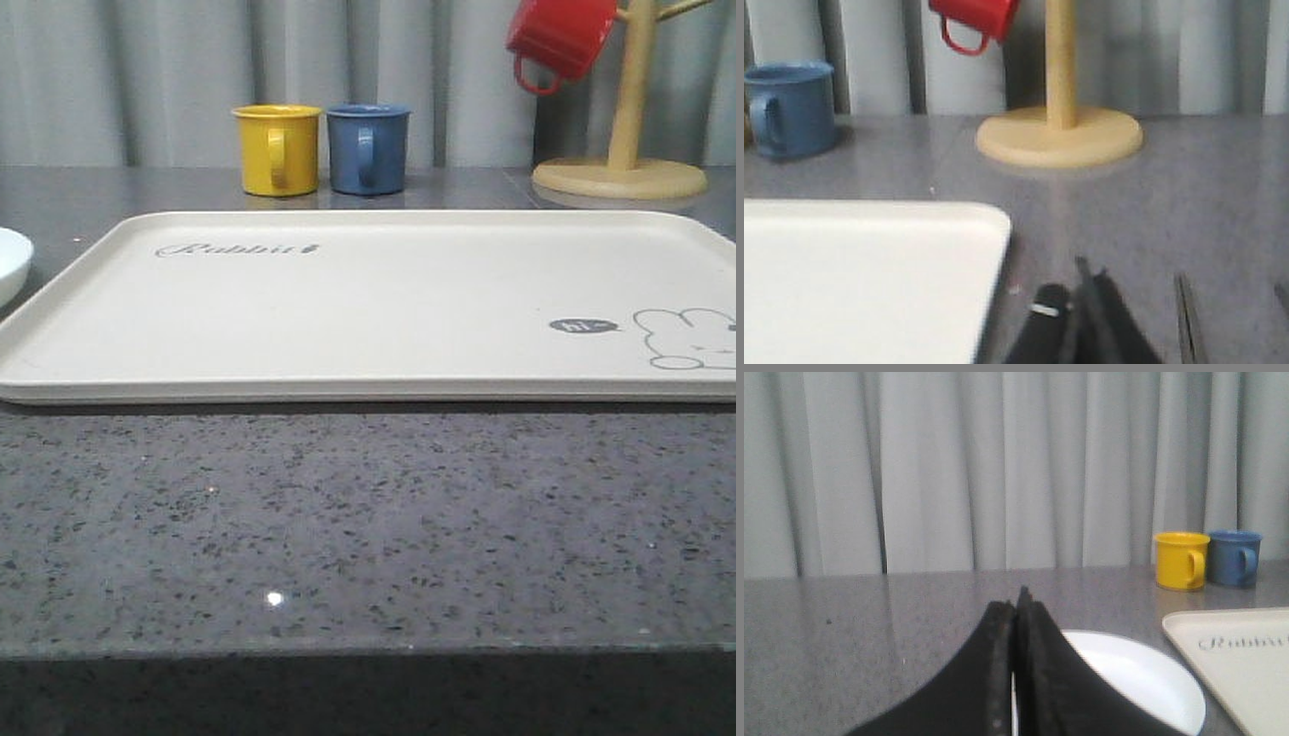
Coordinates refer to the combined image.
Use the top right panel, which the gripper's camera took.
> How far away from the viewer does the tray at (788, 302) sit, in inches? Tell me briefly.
Its depth is about 15.3 in.
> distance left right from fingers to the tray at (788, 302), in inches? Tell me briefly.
Close to 6.0 in left.
